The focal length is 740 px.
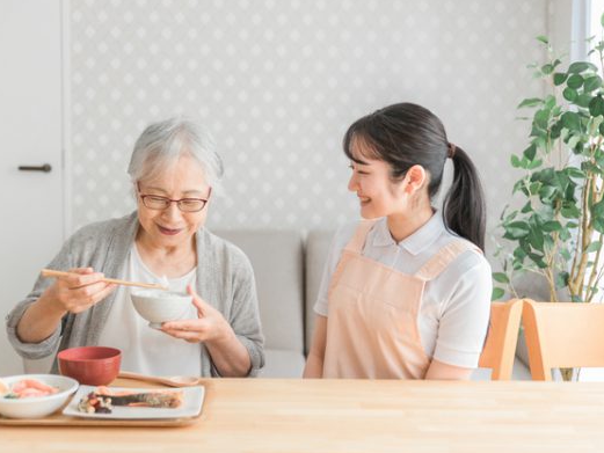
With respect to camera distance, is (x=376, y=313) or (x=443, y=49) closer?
(x=376, y=313)

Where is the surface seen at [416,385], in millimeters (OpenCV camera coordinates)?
(220, 305, 1425)

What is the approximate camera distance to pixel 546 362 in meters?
1.60

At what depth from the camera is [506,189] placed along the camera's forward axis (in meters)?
3.53

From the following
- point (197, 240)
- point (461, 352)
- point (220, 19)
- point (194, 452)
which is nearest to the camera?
point (194, 452)

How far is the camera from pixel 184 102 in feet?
11.4

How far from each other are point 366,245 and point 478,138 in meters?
1.96

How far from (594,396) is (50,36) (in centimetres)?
296

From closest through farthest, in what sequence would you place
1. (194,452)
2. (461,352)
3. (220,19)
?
(194,452) → (461,352) → (220,19)

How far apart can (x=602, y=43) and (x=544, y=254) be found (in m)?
0.75

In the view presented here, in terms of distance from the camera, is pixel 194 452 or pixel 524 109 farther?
pixel 524 109

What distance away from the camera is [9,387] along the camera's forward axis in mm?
1235

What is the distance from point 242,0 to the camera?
3.45 metres

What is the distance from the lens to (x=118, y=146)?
3501 millimetres

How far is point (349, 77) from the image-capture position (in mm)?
3477

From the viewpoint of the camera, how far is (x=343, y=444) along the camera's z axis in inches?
44.0

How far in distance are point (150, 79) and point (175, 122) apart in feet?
6.17

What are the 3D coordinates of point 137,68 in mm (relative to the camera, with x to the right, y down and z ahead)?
(-775, -743, 3470)

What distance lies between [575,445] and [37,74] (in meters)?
3.06

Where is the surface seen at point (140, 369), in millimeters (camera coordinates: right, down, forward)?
(-373, 330, 1708)

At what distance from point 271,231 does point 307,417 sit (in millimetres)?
2040

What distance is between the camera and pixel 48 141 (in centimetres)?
351
